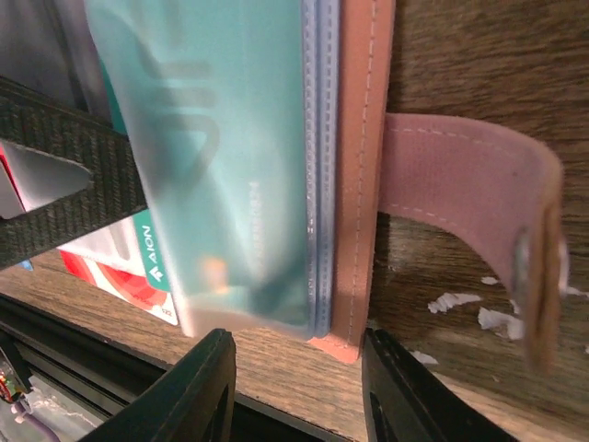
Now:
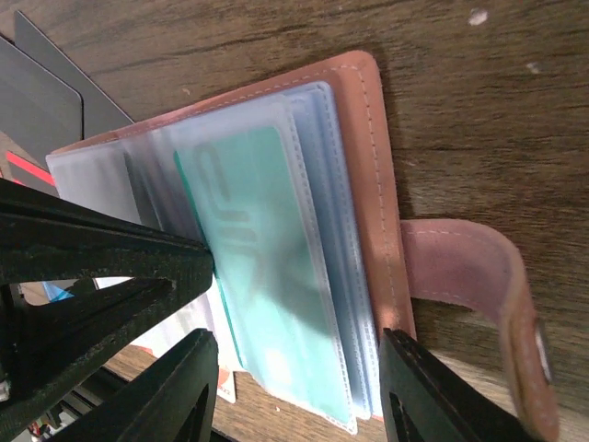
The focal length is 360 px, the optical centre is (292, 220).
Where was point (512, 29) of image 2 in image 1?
out of view
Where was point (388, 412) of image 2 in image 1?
on the gripper
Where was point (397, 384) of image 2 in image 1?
on the gripper
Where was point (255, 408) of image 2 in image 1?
hidden
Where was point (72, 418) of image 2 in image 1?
[41, 381]
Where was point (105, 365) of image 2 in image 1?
[55, 312]
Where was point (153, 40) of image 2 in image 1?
out of view
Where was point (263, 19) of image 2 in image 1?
out of view
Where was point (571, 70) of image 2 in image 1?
out of view
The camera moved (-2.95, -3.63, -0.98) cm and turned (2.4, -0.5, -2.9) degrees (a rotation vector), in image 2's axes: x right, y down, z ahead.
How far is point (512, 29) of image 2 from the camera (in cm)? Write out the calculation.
In image 1: out of view, so can't triangulate
Depth ≈ 6.5 cm
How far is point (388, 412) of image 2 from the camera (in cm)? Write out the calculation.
In image 1: it moves with the camera, so can't triangulate
Depth ≈ 9.0 cm
